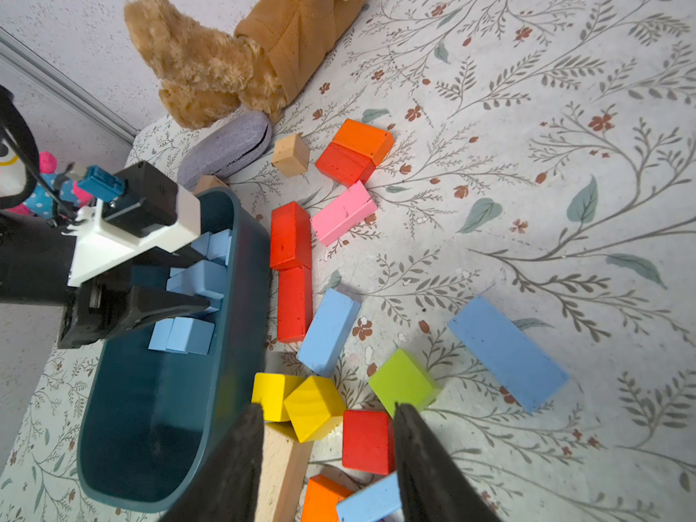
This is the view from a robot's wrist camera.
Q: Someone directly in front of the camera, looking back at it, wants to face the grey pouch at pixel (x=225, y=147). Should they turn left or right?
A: right
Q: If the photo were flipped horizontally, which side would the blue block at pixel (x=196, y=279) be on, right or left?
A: right
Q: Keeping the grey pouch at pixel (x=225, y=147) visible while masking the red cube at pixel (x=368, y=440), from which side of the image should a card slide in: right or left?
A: right
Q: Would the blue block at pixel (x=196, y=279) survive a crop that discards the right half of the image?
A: yes
